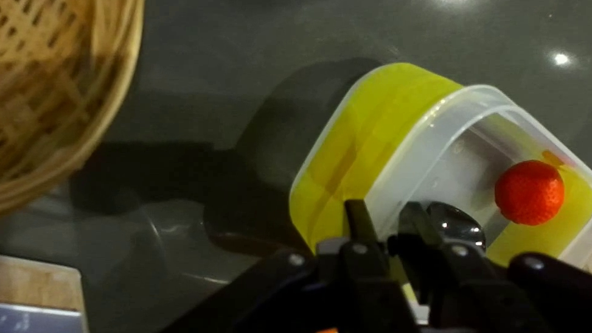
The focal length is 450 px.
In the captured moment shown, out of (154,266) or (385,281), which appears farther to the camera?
(154,266)

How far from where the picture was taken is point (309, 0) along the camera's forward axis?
0.196 m

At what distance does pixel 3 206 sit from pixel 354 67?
16.3cm

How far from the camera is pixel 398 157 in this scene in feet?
0.533

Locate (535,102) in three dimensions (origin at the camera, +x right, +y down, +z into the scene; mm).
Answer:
(164, -44, 305)

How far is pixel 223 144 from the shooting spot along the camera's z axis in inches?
8.51

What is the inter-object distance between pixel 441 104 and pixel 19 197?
0.134m

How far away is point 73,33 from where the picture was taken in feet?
0.377

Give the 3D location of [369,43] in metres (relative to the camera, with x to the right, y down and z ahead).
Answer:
(0.036, -0.060, 0.221)

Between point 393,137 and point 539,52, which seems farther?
point 539,52

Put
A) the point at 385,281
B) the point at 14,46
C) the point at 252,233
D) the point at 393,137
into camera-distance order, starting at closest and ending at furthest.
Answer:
1. the point at 385,281
2. the point at 14,46
3. the point at 393,137
4. the point at 252,233

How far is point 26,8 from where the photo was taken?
0.122m

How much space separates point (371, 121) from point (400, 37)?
0.225 feet

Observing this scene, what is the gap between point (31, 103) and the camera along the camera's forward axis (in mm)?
119

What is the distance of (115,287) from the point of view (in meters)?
0.233

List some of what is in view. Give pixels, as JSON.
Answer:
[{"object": "bowl", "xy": [457, 226]}]

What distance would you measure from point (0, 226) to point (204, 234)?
0.091m

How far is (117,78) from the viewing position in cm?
11.0
